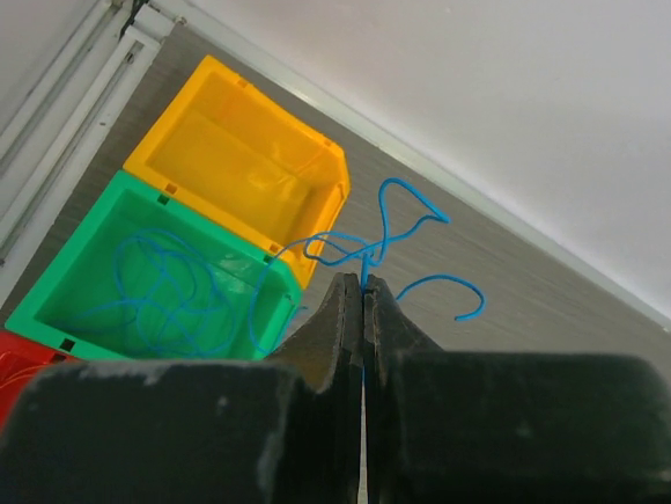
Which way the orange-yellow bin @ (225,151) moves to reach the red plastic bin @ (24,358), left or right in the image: left.
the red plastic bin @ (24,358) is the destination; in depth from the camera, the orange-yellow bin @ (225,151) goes closer
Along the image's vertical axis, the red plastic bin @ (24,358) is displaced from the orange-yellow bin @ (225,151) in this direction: down.
